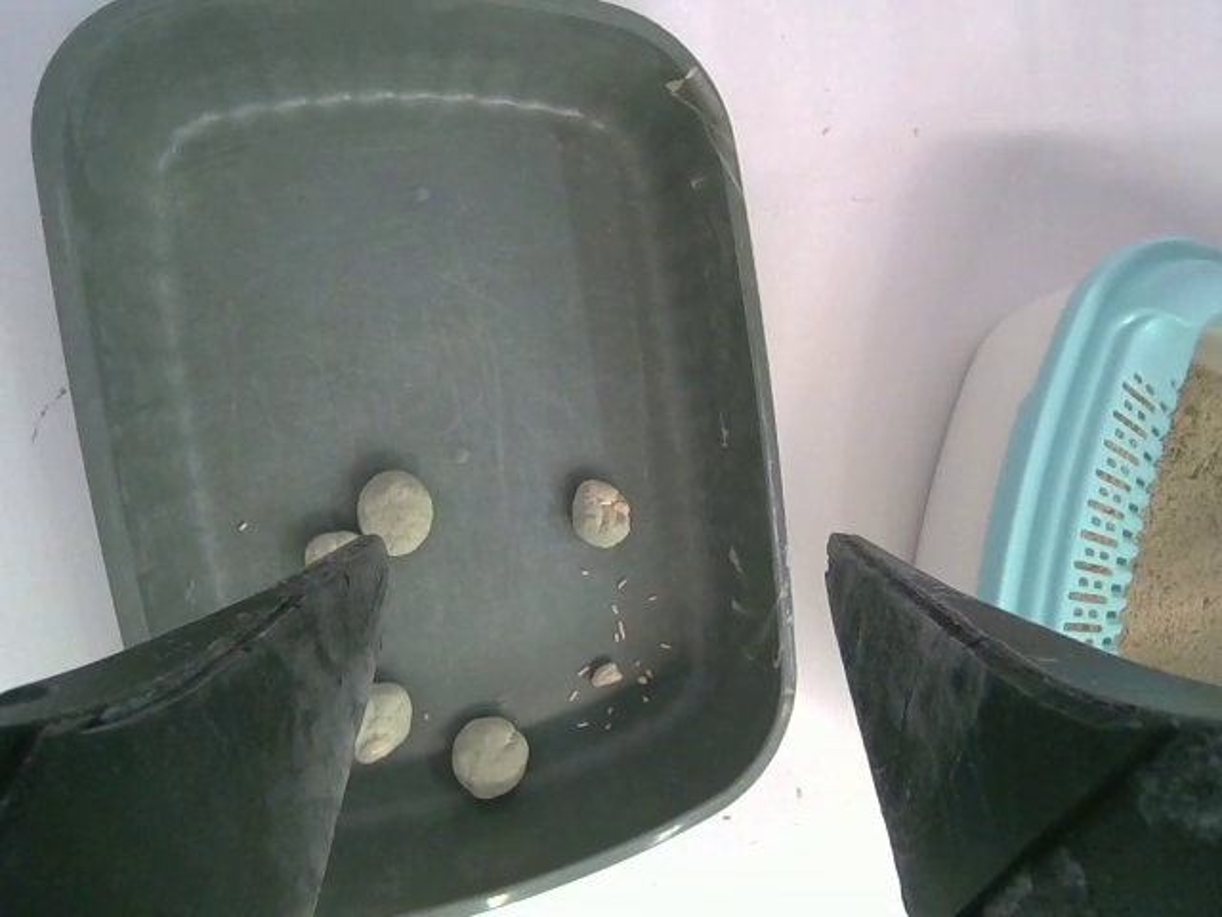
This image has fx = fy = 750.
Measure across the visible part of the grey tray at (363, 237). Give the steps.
Physical span ≈ 25.5 cm
Edge pixels: (90, 486), (766, 384)
Apparent span = √((766 − 90)² + (486 − 384)²) = 684 px
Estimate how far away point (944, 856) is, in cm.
9.7
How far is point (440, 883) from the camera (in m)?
0.308
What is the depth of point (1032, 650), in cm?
8.6
